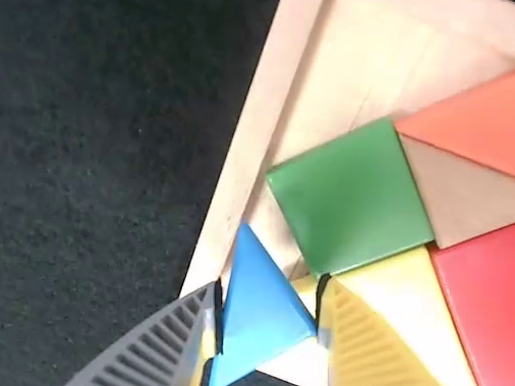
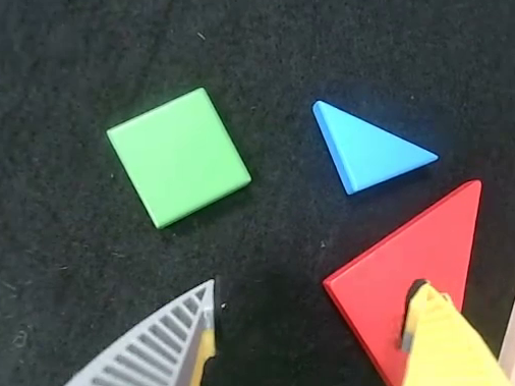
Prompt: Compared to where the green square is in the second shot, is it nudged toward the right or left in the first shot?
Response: Right.

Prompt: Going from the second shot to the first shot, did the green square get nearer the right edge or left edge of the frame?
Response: Right edge.

